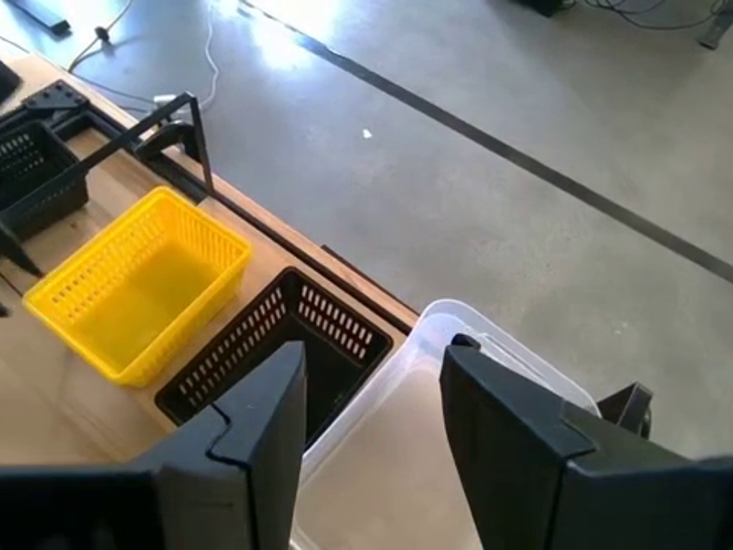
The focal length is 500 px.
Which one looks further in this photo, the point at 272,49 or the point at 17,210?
the point at 272,49

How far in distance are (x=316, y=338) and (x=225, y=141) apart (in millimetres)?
1504

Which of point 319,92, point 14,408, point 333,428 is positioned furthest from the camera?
point 319,92

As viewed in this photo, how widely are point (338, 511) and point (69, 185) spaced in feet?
1.44

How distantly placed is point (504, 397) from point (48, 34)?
104.31 inches

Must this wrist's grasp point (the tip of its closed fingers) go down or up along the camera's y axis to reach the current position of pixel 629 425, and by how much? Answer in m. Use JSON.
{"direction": "down", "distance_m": 0.073}

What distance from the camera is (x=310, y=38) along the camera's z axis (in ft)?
7.22

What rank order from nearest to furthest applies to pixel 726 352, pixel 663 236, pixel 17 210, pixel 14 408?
pixel 14 408 < pixel 17 210 < pixel 726 352 < pixel 663 236

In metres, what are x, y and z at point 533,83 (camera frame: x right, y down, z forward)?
(0.717, -0.828, 2.195)

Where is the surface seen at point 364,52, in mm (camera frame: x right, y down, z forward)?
(-14, -979, 2189)

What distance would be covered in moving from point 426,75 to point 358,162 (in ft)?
2.05

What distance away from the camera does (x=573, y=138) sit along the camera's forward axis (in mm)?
2023

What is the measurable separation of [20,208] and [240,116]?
4.937 feet

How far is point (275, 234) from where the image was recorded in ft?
1.80

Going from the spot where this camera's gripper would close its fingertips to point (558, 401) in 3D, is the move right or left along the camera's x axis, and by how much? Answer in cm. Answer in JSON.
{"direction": "right", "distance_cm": 2.7}

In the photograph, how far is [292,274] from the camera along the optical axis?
43.3cm

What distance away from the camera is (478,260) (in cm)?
163.8

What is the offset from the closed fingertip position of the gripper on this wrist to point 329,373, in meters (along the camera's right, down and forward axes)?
(-0.038, 0.073, 0.353)

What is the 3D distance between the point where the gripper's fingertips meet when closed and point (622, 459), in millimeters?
56

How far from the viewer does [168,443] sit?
6.1 centimetres

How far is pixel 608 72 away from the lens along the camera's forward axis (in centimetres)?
229.5

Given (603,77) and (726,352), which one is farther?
(603,77)

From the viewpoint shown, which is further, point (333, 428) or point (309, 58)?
point (309, 58)

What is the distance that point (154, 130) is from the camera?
627 millimetres

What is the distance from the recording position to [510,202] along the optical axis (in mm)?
1797

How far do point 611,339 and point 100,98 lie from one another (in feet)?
4.85

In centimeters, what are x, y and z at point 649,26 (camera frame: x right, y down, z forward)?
(140.0, -123.3, 255.7)
